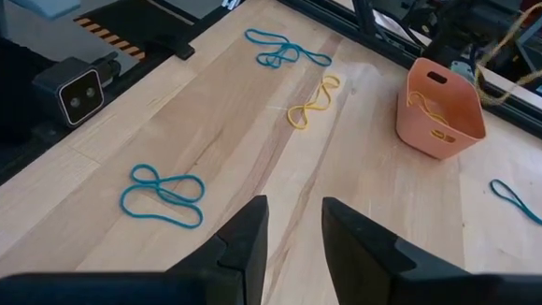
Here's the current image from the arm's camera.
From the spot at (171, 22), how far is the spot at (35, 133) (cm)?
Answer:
178.5 centimeters
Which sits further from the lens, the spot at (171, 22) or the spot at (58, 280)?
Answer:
the spot at (171, 22)
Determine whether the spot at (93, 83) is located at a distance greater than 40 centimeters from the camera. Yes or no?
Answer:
no
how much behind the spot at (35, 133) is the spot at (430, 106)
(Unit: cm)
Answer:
23.4 centimeters
